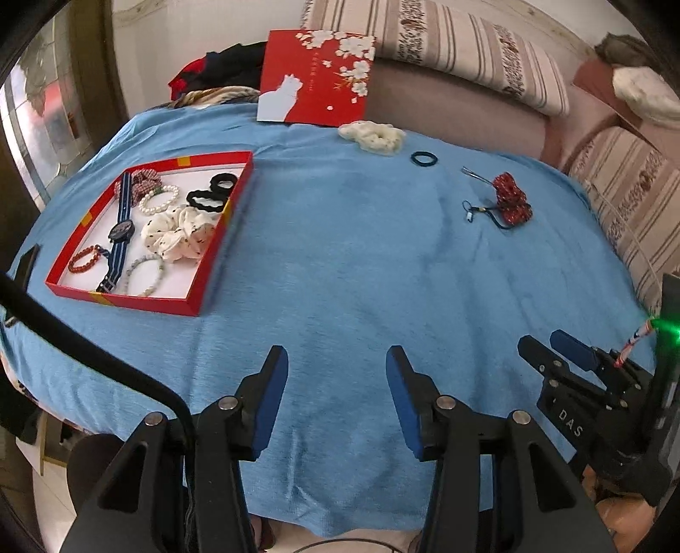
- Guess how far the small charm seen at (469, 217) is from the lens. Tell me briefly.
- 33.7 cm or so.
- is pixel (220, 163) closer than 50 cm to the camera
- Yes
- I'm trying to figure out if the white dotted scrunchie seen at (180, 233) or the cream scrunchie seen at (374, 135) is closer to the camera. Which? Tell me briefly.
- I'd say the white dotted scrunchie.
- Which is further off, the red box lid seen at (316, 76) or the watch seen at (121, 232)? Tell me briefly.
- The red box lid is the farther one.
- which is nearer, the red tray seen at (194, 294) or the red scrunchie seen at (512, 197)
Tell me briefly.
- the red tray
- What's the straight distance from the red scrunchie seen at (512, 197) over to the small charm seen at (469, 217)? Tell me briefly.
- roughly 10.1 cm
- From where the camera stands, is pixel (532, 297) or pixel (160, 275) closer? Tell me briefly.
- It looks like pixel (160, 275) is nearer.
